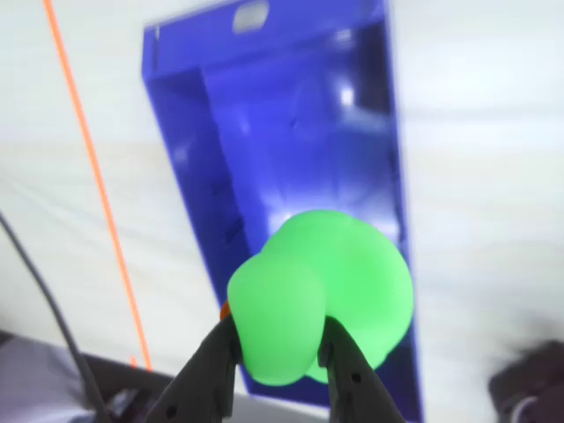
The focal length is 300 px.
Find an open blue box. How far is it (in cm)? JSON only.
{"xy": [265, 123], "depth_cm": 19.0}
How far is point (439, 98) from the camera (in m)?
0.15
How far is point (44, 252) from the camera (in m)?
0.34
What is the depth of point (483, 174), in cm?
16.0
